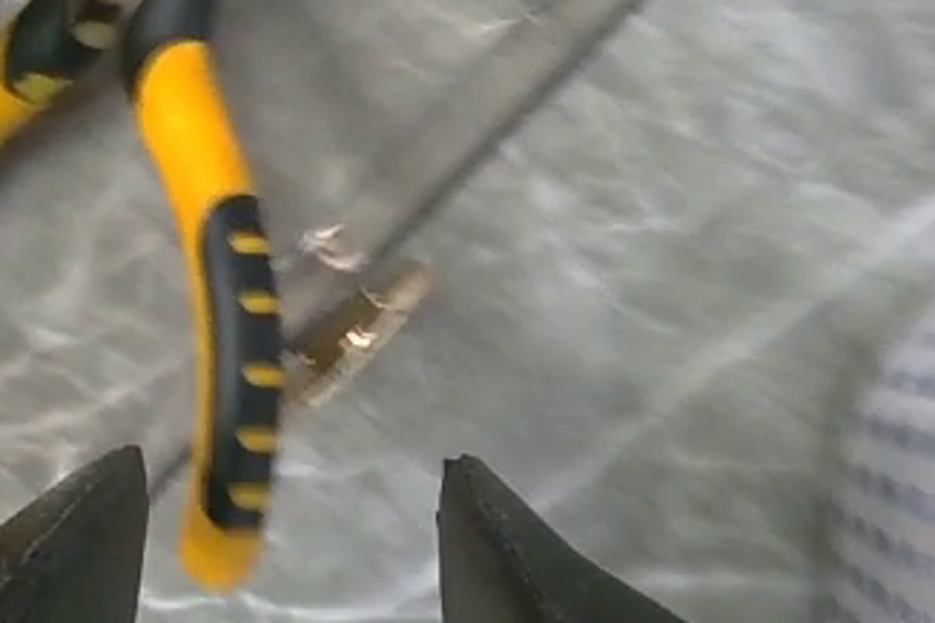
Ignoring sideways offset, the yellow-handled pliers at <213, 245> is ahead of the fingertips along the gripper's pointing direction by 0.039 meters.
